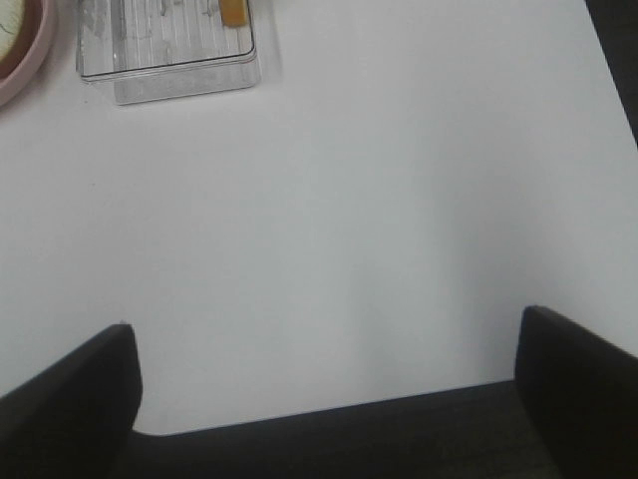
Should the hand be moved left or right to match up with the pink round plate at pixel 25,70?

The answer is left.

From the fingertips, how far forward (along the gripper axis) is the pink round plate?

It's 32 cm.

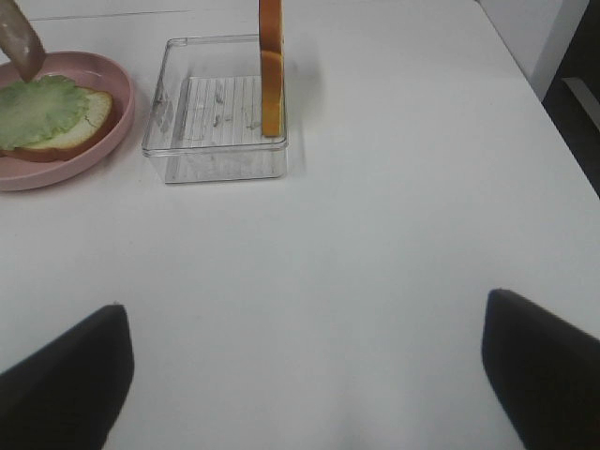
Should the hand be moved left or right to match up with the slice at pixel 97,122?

The answer is left.

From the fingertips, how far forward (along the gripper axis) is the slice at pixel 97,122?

It's 38 cm.

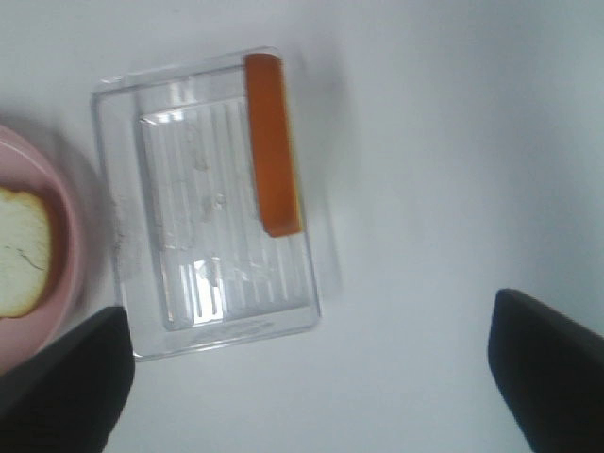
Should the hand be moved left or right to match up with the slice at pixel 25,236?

The answer is left.

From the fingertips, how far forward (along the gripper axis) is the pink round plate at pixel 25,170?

It's 25 cm.

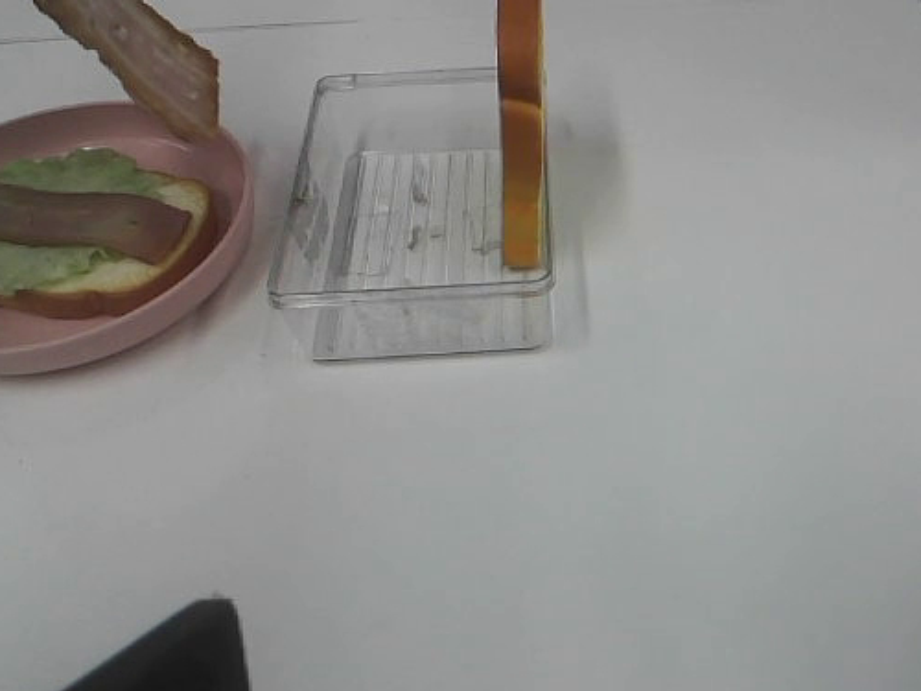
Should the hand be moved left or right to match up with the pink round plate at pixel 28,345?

The answer is left.

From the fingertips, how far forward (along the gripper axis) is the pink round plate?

It's 32 cm.

